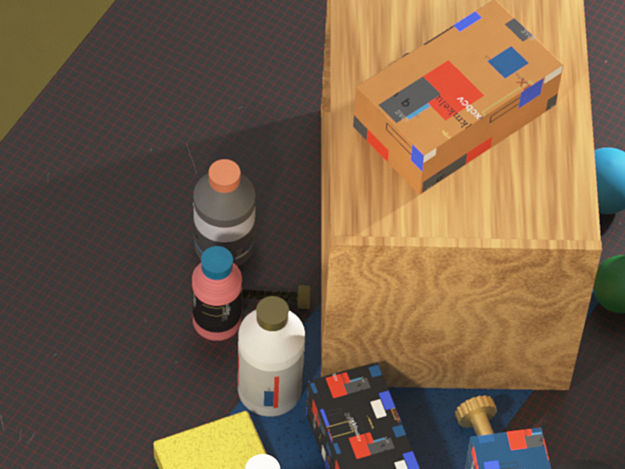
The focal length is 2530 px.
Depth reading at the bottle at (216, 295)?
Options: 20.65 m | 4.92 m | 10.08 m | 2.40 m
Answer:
2.40 m
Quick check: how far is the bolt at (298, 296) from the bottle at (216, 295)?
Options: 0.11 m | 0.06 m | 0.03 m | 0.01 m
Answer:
0.11 m
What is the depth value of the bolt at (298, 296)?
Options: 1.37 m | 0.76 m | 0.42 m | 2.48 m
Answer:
2.48 m
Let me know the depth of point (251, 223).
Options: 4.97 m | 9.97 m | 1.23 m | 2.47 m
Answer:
2.47 m
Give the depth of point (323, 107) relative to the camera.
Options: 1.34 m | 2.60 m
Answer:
2.60 m
